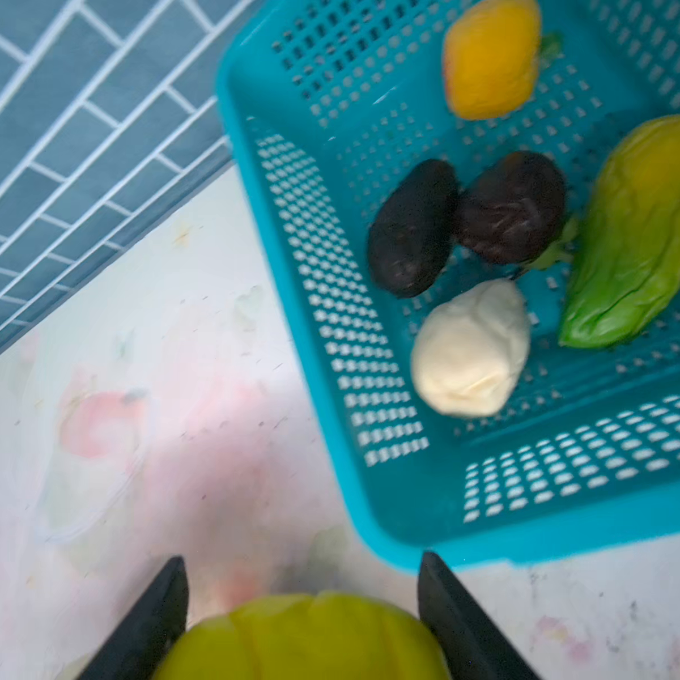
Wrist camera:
Which direction along the image's vertical axis must the gripper shift to point at the orange fruit located at (488, 58)?
up
Which way is the teal basket located at (392, 517), left or right of the gripper jaws?
right
Sideways distance, fingertips to the orange fruit located at (488, 58) in cm? Positive means right.
12.3
How far does the hand need to go straight ahead to be even with the orange fruit located at (488, 58) in cm?
22.9
Quick one: depth of the teal basket located at (392, 517) in cm?
19.4
